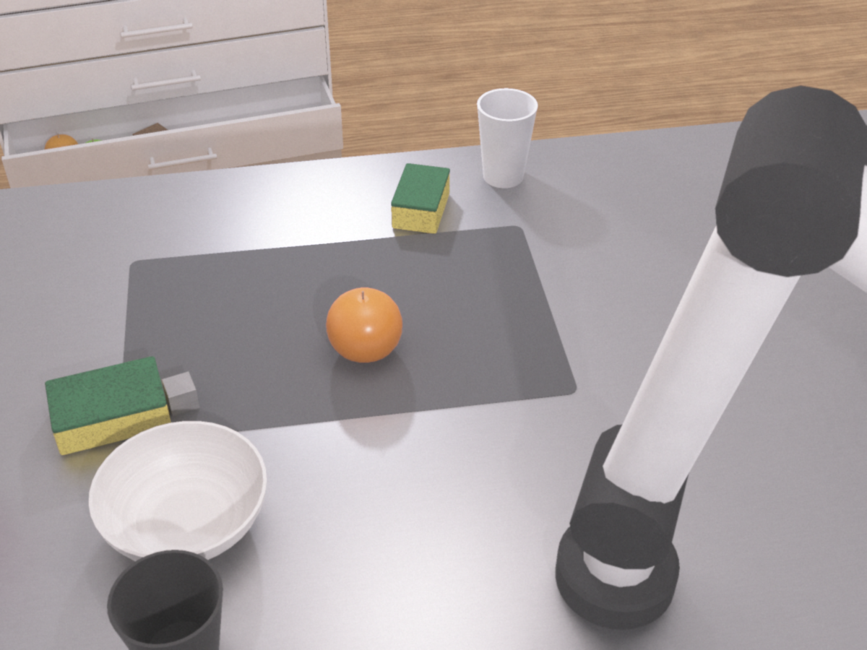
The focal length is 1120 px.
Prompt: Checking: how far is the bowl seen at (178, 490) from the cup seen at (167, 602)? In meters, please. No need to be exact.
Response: 0.14 meters.

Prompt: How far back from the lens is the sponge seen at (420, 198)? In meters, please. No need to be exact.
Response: 1.35 meters.

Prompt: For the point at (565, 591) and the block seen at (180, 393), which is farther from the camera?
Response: The block seen at (180, 393).

